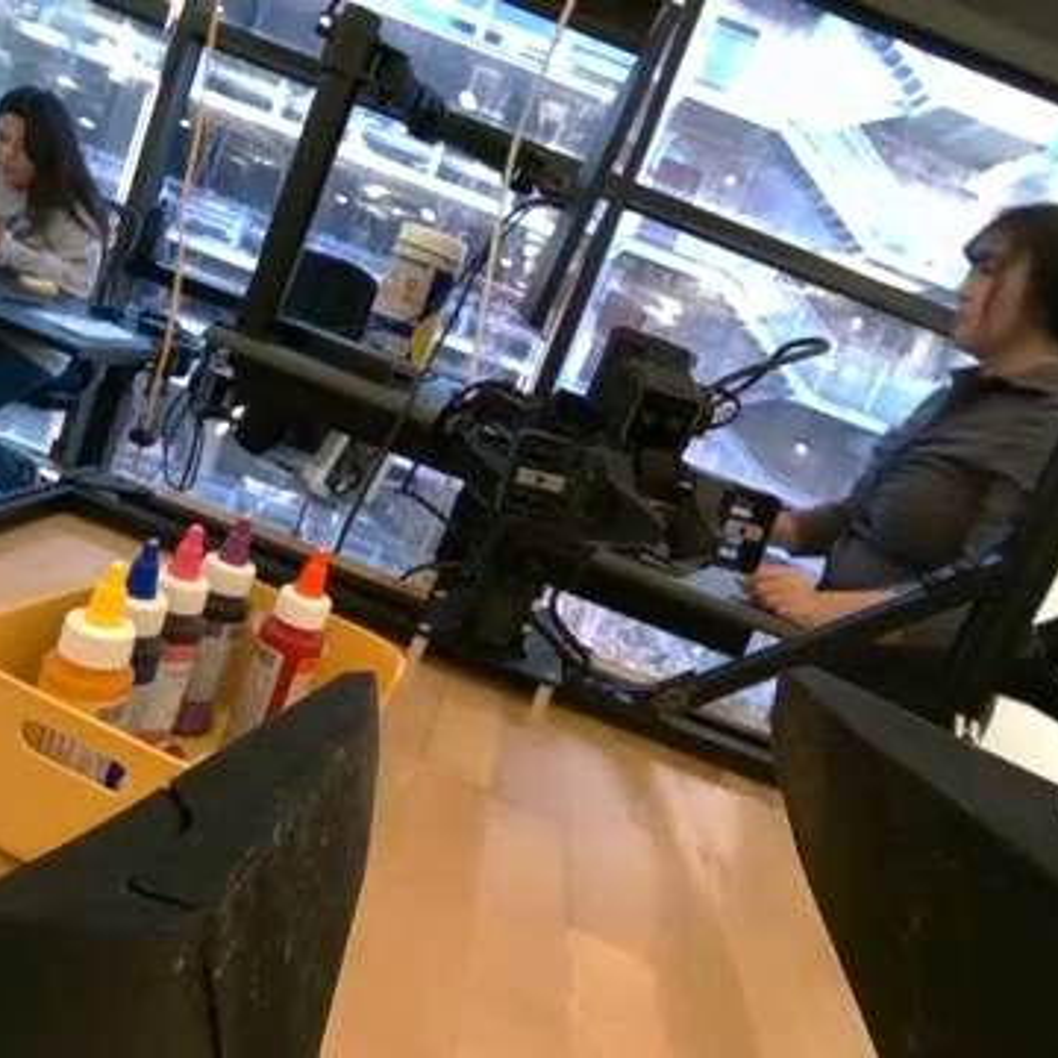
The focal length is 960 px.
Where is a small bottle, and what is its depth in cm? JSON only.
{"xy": [230, 562], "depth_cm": 48.9}
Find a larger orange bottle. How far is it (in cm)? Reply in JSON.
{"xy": [86, 677], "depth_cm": 36.6}
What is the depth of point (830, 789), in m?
0.091
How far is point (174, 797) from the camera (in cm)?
7.2
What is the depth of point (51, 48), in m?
3.221
